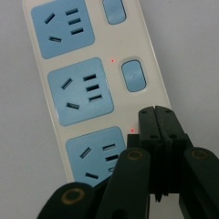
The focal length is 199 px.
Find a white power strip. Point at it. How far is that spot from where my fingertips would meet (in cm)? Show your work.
Where the fingertips would meet: pixel (155, 122), depth ≈ 11.4 cm
White power strip: pixel (82, 82), depth ≈ 11.8 cm
Ahead = object depth - fingertip depth = 11.8 - 11.4 = 0.4 cm
Right of the fingertips ≈ -4.3 cm
Down from the fingertips ≈ -2.4 cm
Distance = √(ahead² + right² + down²) = √(0.4² + (-4.3)² + (-2.4)²) = 4.9 cm
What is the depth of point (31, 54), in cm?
15.3
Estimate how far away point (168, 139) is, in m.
0.075
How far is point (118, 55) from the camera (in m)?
0.117
